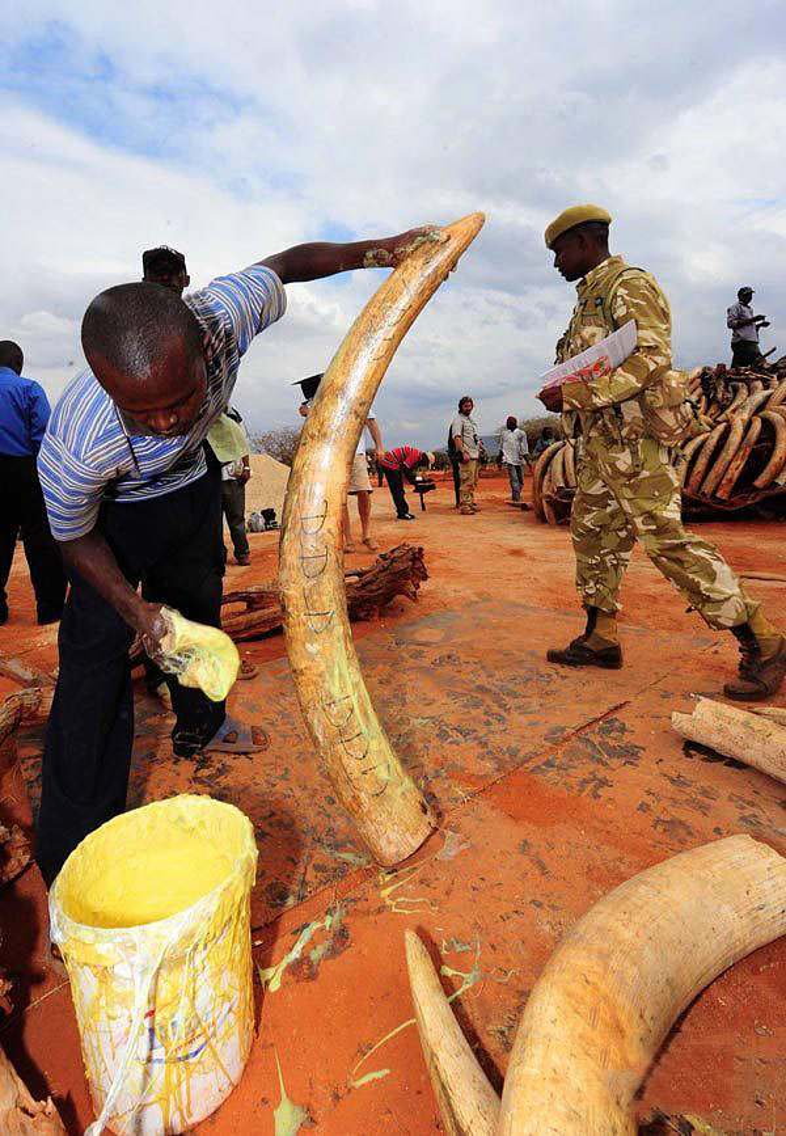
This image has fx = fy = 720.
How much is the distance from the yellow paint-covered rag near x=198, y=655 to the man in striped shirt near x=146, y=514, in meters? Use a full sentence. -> The straight-line distance between the yellow paint-covered rag near x=198, y=655 and the man in striped shirt near x=146, y=514 is 0.47 m.
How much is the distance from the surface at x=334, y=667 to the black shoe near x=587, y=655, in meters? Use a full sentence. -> The straight-line distance between the surface at x=334, y=667 and the black shoe near x=587, y=655 is 1.42 m.
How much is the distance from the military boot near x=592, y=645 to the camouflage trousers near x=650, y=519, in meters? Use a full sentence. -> The straight-line distance between the military boot near x=592, y=645 and the camouflage trousers near x=650, y=519 is 0.54 m.
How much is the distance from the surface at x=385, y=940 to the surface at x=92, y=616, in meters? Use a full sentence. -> The straight-line distance between the surface at x=385, y=940 and the surface at x=92, y=616 is 0.91 m.
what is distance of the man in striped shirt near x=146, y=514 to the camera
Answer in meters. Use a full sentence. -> The man in striped shirt near x=146, y=514 appears at a camera distance of 1.68 m.
